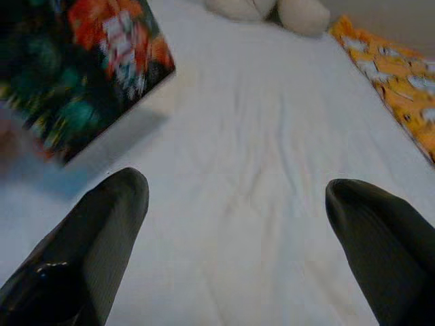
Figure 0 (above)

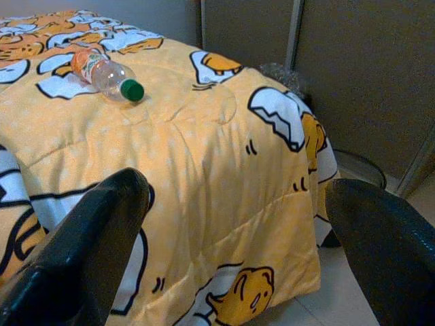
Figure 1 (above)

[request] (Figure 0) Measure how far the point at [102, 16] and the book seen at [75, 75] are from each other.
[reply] 0.066 metres
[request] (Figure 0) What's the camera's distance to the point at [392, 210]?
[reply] 0.071 metres
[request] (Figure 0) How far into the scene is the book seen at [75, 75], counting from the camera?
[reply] 0.251 metres
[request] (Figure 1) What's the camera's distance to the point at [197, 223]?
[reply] 0.357 metres
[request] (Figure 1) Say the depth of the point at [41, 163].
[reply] 0.302 metres
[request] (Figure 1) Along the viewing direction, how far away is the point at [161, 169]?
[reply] 0.332 metres
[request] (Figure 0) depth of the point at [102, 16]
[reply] 0.265 metres
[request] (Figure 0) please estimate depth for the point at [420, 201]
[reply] 0.384 metres
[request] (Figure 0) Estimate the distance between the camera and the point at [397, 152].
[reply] 0.473 metres
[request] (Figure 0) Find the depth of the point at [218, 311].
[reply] 0.234 metres
